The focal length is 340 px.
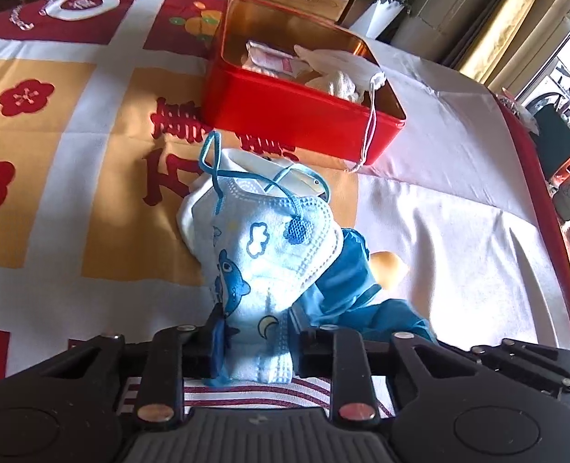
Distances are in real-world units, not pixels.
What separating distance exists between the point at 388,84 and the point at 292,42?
0.470 ft

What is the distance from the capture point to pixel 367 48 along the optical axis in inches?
14.74

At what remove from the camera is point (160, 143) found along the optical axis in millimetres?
245

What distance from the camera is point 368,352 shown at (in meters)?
0.09

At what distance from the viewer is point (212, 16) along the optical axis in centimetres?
40.1

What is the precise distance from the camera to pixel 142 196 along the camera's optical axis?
21.6 centimetres

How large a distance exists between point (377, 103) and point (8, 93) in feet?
1.18

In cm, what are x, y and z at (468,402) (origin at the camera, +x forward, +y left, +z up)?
(5.8, -3.9, -3.5)

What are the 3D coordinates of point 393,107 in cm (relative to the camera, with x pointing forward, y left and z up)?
(31.4, -11.0, 12.2)

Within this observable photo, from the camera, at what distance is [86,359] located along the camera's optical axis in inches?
3.00

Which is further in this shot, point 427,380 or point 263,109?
point 263,109

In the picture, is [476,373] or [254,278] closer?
[476,373]

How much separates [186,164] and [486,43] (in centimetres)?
178.3

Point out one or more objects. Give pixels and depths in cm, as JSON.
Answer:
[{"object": "red tin", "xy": [297, 125], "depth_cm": 28.6}, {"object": "face mask", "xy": [260, 245], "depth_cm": 14.2}]

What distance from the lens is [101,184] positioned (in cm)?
20.8

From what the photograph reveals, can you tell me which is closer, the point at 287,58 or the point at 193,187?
the point at 193,187

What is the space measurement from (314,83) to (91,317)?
0.901 feet

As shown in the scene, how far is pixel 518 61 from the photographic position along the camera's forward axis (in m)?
1.37
